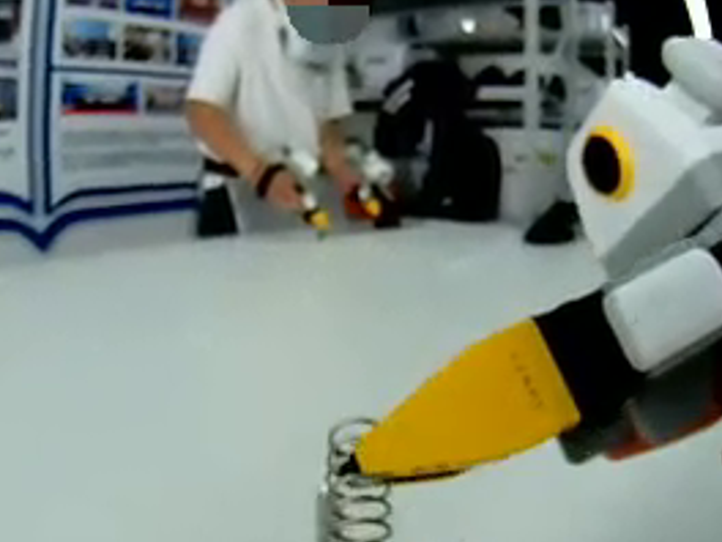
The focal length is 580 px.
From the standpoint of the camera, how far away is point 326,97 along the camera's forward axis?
5.443ft

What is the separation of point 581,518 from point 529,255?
0.975m

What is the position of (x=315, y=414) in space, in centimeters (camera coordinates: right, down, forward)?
(-3.5, 11.2, 44.2)

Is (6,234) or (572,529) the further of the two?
(6,234)

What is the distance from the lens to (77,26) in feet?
6.644

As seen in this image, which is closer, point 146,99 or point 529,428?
point 529,428

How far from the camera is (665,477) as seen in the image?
33.7 centimetres

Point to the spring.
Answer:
[351,491]

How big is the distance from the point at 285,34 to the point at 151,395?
1311 millimetres

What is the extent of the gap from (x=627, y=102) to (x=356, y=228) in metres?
1.443

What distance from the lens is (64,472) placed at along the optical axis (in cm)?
32.8

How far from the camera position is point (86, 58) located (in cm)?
209.3

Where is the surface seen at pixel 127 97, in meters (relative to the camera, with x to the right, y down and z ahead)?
(-1.005, -0.761, 2.291)

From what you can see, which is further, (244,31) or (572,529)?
(244,31)

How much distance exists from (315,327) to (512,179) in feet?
6.534

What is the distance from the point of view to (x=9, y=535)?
0.254 metres

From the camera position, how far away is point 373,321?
27.72 inches

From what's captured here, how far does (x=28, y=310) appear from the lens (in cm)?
70.2
